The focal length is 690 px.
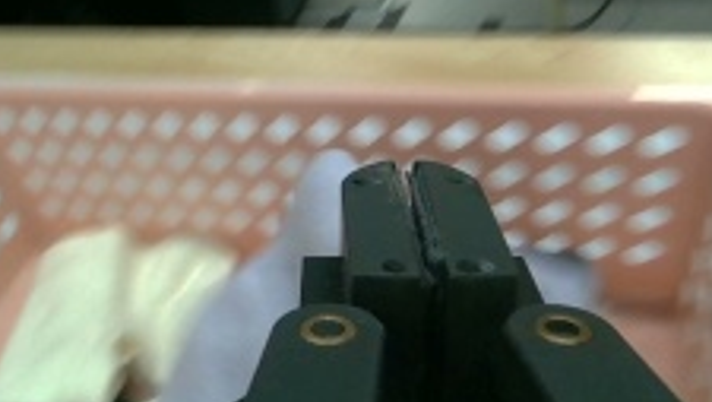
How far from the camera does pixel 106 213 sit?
28.4 centimetres

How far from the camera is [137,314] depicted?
25.4cm

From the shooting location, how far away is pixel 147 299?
0.26 metres

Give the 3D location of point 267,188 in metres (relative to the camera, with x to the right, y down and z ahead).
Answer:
(-0.032, -0.005, 0.251)

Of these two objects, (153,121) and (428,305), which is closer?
(428,305)

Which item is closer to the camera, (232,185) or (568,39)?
(232,185)

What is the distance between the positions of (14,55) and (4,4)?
1.07 metres

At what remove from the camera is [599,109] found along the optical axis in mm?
197

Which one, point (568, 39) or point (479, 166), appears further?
point (568, 39)

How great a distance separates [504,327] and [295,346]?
0.075 feet

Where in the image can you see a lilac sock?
(245, 330)

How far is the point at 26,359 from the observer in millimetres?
233

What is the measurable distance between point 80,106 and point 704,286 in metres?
0.22

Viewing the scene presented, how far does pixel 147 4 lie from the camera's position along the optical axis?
57.89 inches

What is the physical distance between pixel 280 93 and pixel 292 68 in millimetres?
188

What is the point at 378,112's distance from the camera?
0.22 meters

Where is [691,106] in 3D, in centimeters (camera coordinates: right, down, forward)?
(9.3, -2.6, 19.0)

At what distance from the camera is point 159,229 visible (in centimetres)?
28.1
